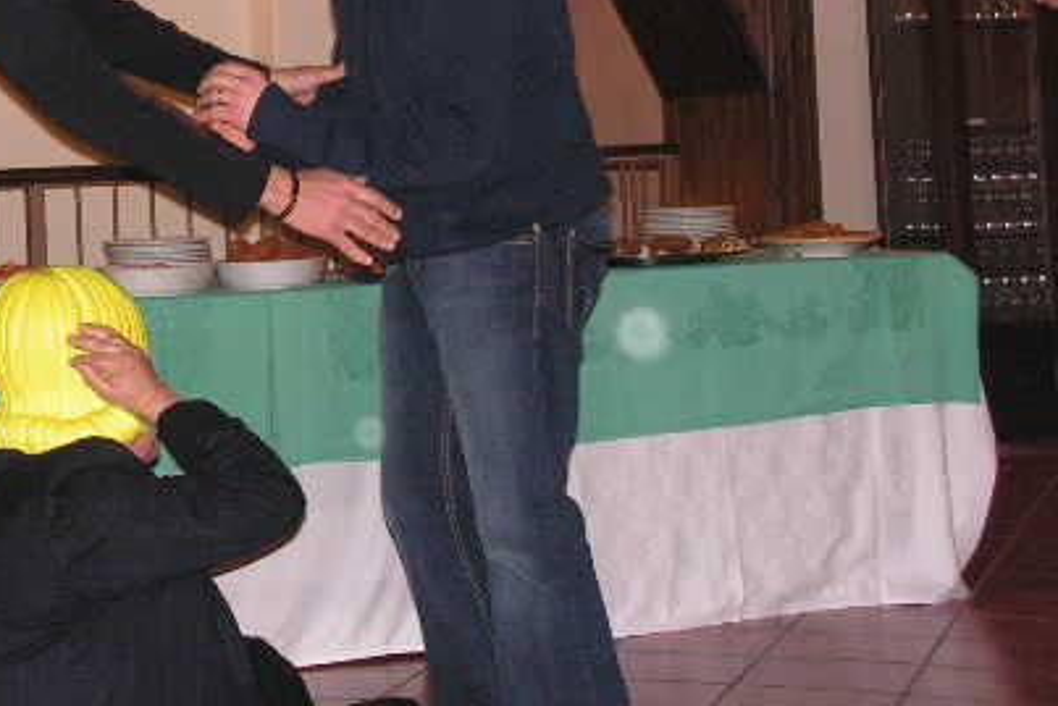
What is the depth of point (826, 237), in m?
6.180
